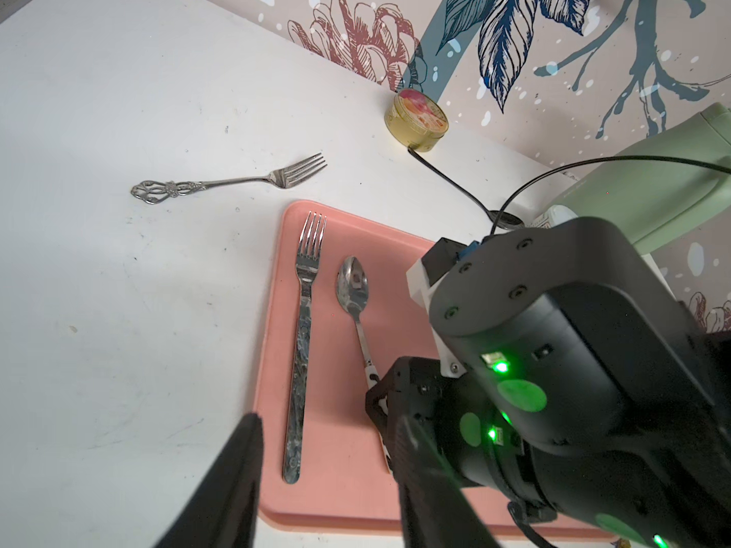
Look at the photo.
Relative to the camera, the fork seen at (285, 178) sits at a depth of forty centimetres.
Comparing the tray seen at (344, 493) with the spoon seen at (350, 282), the fingertips are nearer to the tray.
The fork seen at (285, 178) lies to the gripper's left.
